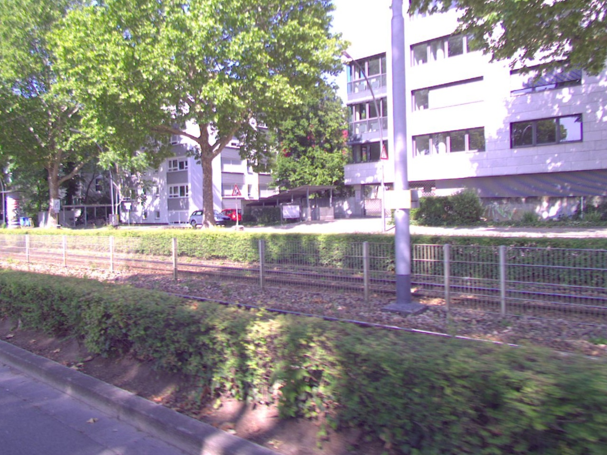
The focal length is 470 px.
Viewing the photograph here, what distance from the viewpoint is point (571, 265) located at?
8.37 m

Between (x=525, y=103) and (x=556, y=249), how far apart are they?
82.3 feet

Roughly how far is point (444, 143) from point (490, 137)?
11.4 ft

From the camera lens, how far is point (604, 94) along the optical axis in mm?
27748

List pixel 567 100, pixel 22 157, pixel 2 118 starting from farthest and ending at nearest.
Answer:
pixel 22 157, pixel 2 118, pixel 567 100

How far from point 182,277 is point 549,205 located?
20149mm

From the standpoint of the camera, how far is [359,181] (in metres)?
38.2

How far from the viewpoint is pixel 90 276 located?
1124cm

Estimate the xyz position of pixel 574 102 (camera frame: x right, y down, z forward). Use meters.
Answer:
(15.99, -7.18, 28.66)

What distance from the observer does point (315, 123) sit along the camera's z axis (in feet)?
174

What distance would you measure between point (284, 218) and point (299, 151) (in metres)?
22.6

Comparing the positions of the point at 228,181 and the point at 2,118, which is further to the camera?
the point at 228,181

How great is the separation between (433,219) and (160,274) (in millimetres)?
17776

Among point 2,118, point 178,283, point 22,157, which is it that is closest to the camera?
point 178,283

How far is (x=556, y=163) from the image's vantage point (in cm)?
2945

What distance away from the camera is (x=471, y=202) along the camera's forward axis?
24567mm

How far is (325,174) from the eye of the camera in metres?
53.7

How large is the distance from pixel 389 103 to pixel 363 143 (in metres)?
32.1

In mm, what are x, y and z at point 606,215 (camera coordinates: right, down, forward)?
(13989, -565, 22755)

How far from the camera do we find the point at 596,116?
2804 cm

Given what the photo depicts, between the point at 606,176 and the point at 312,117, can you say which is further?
the point at 312,117

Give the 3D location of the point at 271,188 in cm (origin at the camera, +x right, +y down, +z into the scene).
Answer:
(-395, -456, 5653)
